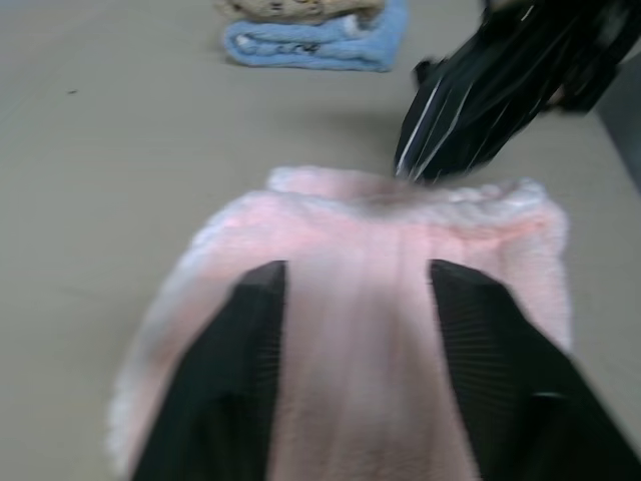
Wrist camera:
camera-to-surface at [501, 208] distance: 164 millimeters
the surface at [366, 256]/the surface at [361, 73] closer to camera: the surface at [366, 256]
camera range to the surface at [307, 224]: 162 millimeters
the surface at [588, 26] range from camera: 124 millimeters
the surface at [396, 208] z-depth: 168 millimeters
